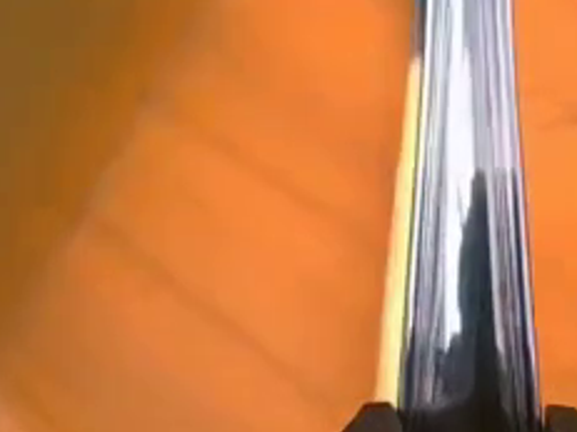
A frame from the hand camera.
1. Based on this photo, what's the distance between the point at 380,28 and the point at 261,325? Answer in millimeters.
Looks like 83 millimetres.
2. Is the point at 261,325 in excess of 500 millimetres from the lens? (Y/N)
N
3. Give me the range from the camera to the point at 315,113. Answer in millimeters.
I'd estimate 215 millimetres.
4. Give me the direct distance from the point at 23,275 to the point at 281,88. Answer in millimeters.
85 millimetres or so.
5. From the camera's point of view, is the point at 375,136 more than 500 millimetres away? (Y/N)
N
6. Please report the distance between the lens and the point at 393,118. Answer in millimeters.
I'd estimate 209 millimetres.
